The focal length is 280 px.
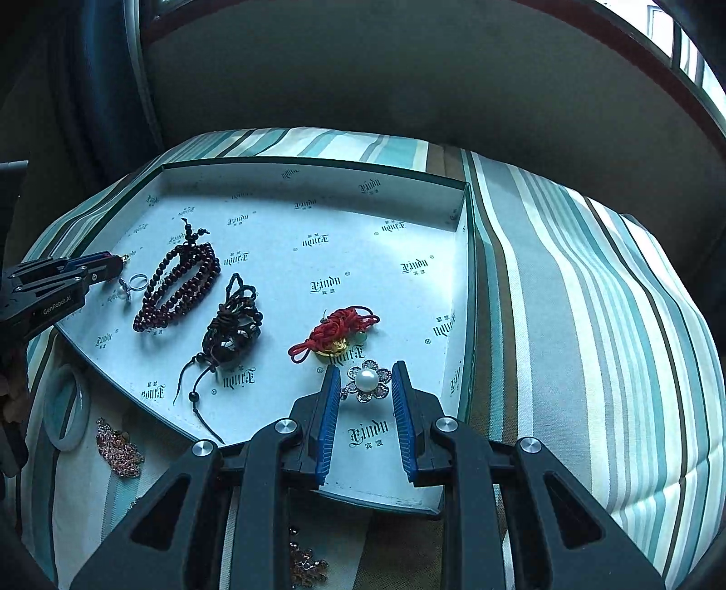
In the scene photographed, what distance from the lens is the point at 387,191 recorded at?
0.697 feet

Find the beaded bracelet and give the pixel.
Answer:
[179,282]

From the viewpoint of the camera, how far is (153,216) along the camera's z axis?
8.73 inches

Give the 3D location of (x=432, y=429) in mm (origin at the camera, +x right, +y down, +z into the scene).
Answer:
(20, 39, 78)

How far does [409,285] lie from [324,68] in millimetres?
608

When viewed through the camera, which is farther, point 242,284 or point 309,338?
point 242,284

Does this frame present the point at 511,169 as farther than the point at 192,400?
Yes

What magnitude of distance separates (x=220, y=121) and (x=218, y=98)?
7.7 centimetres

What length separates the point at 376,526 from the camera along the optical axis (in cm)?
9.4

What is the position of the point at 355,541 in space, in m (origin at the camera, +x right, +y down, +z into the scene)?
(-0.005, 0.104, 0.089)

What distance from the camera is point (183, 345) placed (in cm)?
14.2

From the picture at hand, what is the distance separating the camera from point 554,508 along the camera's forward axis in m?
0.046

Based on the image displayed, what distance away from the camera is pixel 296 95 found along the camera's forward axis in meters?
0.524

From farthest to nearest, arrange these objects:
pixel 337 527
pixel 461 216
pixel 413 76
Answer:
pixel 413 76 → pixel 461 216 → pixel 337 527

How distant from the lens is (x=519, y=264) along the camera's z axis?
194 mm

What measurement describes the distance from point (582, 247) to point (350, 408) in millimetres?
298

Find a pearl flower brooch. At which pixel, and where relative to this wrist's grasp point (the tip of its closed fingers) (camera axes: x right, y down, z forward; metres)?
(366, 381), offset (-0.001, -0.002, -0.007)

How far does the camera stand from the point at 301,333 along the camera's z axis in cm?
15.1

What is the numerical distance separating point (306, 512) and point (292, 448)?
5.6 centimetres
